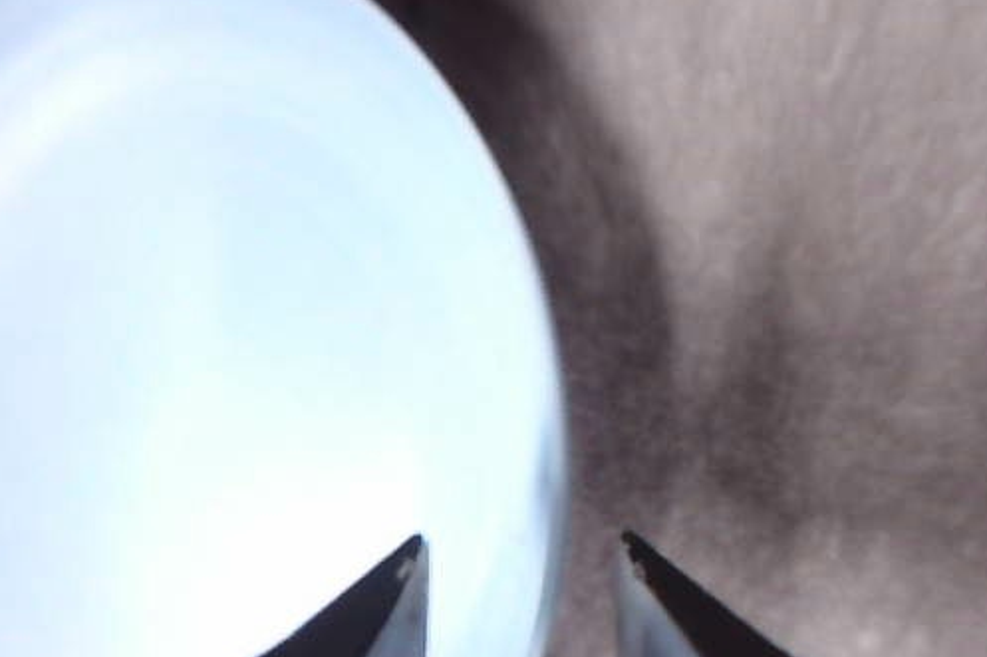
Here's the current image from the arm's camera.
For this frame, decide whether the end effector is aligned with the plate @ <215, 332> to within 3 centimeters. No.
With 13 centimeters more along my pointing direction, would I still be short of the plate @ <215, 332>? No.
